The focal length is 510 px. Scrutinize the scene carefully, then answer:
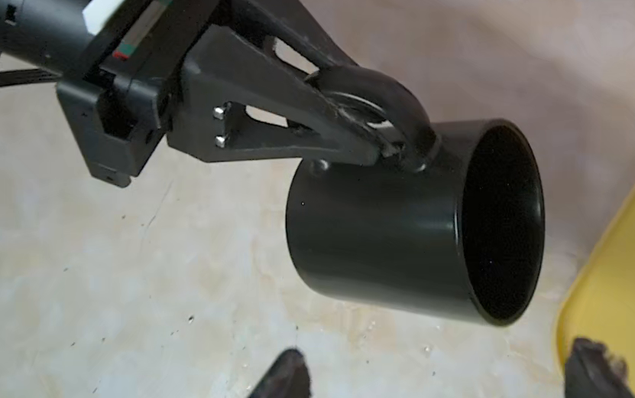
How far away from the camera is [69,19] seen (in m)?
0.198

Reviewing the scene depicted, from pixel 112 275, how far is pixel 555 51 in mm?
339

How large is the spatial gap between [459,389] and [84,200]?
296 millimetres

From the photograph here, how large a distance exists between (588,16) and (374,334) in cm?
24.8

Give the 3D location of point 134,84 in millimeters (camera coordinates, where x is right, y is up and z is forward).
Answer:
(-57, 36, 180)

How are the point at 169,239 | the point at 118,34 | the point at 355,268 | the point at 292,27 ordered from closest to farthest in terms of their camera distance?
the point at 118,34
the point at 292,27
the point at 355,268
the point at 169,239

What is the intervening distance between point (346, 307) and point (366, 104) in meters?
0.175

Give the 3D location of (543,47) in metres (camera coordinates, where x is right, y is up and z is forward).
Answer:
(0.160, 0.098, 0.332)

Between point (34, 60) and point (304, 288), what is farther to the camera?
point (304, 288)

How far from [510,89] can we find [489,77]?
0.057 ft

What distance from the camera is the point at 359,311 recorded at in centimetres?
34.1

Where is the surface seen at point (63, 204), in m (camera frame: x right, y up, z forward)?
(-0.179, 0.003, 0.441)

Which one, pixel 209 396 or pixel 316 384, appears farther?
pixel 209 396

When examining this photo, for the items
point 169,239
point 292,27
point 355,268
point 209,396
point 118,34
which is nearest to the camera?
point 118,34

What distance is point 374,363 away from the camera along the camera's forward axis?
33.0cm

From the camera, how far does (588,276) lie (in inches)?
11.41

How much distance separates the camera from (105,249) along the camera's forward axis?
418 millimetres

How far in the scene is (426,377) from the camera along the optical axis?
317 mm

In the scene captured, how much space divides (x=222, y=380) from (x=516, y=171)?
0.734 ft

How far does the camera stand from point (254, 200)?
0.385 m

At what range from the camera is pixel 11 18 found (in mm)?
204

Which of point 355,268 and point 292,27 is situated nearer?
point 292,27

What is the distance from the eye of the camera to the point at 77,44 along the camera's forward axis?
0.662 ft
